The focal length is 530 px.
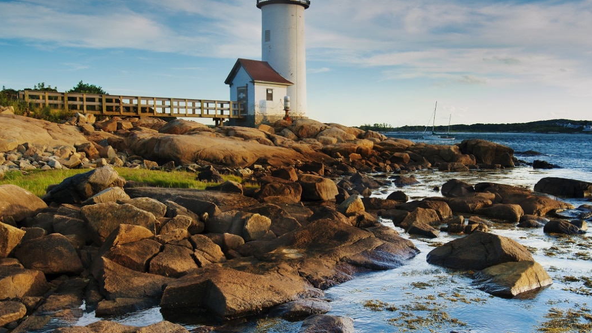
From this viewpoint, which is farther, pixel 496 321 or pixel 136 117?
pixel 136 117

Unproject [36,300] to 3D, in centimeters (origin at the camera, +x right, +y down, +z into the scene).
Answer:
(-379, 198, 800)

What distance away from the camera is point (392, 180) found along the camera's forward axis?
27612mm

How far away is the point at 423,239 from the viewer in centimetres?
1274

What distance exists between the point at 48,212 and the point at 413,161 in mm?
30226

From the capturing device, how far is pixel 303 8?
5009 cm

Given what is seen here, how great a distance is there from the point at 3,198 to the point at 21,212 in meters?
0.43

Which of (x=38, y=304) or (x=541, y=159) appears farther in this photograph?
(x=541, y=159)

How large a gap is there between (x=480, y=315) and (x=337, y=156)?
28219mm

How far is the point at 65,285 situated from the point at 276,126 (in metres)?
37.4

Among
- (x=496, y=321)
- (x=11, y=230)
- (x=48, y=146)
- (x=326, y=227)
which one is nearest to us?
(x=496, y=321)

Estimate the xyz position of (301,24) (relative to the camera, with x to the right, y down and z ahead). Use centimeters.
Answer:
(60, -1321, 5008)

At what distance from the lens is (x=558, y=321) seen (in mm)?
7022

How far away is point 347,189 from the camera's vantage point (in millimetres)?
21005

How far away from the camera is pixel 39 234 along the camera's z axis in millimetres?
9801

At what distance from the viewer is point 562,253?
11161 millimetres

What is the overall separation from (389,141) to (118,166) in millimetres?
29517

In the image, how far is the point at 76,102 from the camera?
38.8m

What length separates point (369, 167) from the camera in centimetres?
3364

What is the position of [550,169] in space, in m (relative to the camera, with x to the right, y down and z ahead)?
(18.24, 0.15, 36.36)

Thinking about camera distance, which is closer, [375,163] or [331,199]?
[331,199]

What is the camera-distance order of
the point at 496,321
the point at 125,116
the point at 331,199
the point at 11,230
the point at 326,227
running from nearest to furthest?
the point at 496,321 < the point at 11,230 < the point at 326,227 < the point at 331,199 < the point at 125,116

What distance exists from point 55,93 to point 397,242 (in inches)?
1329
